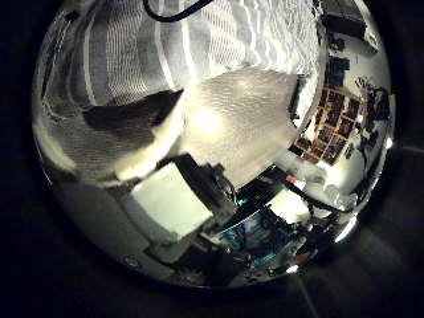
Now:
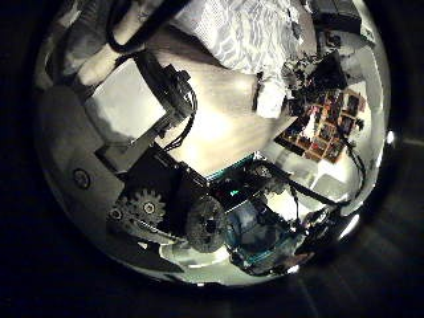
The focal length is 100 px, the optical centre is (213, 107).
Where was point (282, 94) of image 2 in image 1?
[309, 100]
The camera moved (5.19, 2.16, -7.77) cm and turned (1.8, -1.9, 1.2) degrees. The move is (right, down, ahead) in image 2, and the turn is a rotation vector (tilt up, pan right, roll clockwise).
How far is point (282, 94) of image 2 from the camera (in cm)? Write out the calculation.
Same point in image 1: (309, 100)
Lens distortion: too large to triangulate
Estimated depth ≈ 27.7 cm
